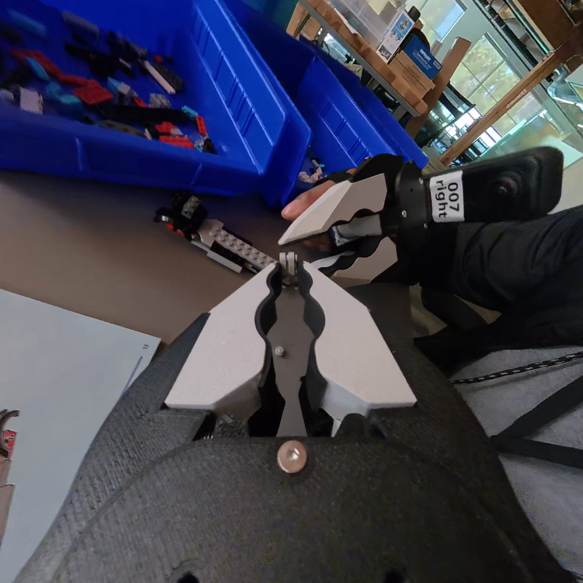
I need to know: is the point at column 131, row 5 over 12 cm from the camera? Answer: Yes
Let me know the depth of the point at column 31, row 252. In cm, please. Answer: Approximately 15.3 cm
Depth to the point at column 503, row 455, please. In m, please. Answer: Approximately 0.262 m
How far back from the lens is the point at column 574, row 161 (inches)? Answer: Approximately 148.4 in
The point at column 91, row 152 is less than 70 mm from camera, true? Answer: No
